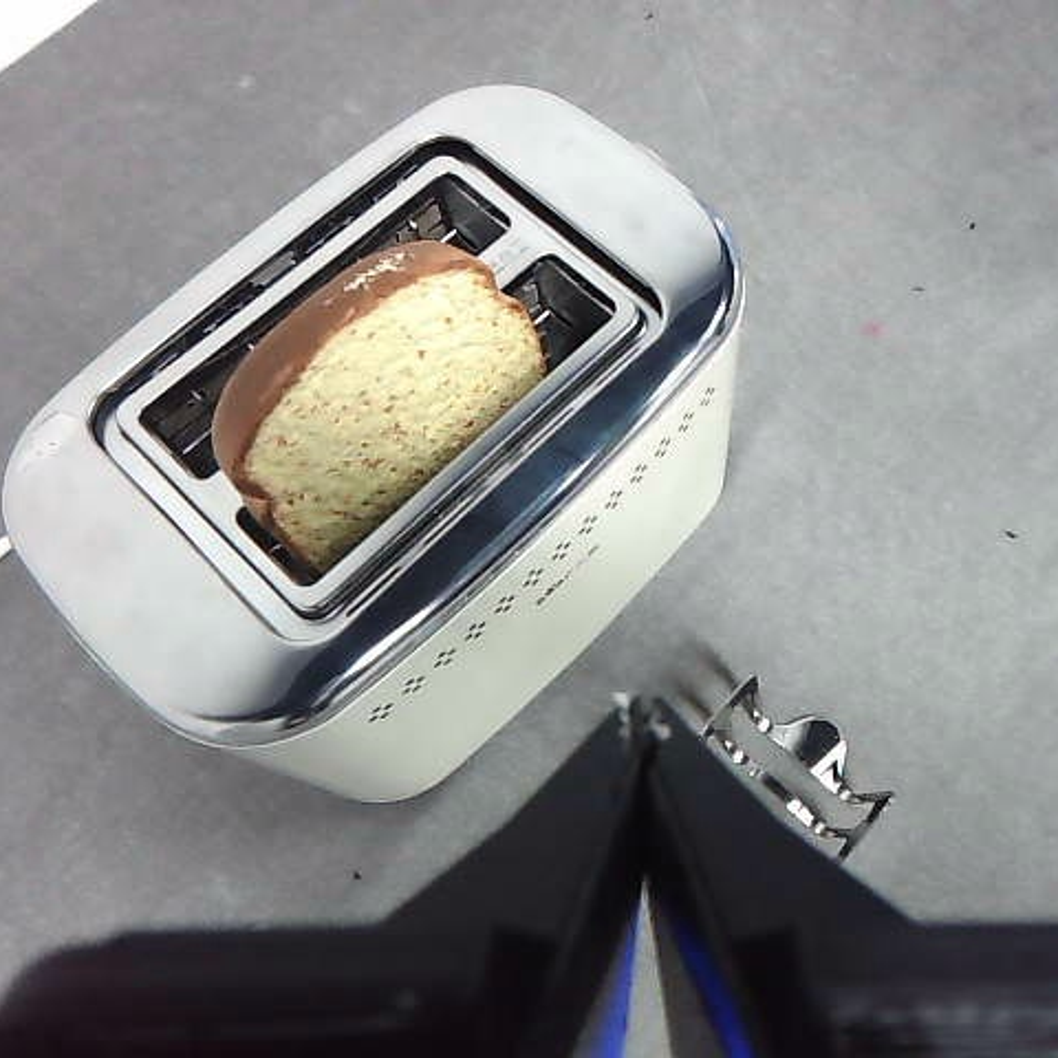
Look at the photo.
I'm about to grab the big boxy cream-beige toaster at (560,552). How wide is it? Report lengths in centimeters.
The breadth of the big boxy cream-beige toaster at (560,552) is about 25.1 cm.
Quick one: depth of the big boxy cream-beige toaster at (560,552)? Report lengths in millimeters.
The camera sees the big boxy cream-beige toaster at (560,552) at a depth of 350 mm.
